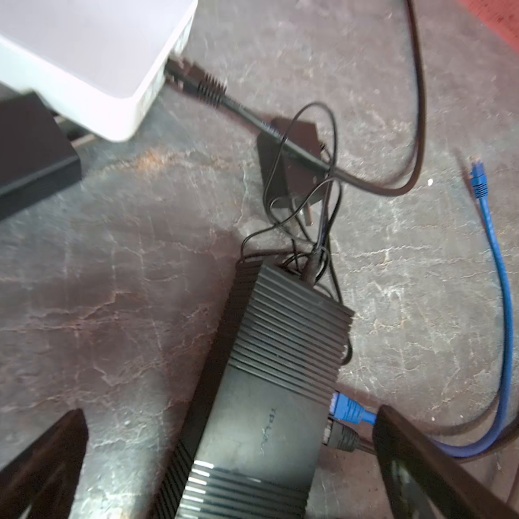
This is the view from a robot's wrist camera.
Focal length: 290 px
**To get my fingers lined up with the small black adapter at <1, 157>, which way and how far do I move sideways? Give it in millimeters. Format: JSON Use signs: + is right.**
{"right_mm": -90}

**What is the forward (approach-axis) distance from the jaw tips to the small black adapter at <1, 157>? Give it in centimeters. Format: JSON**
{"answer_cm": 6.1}

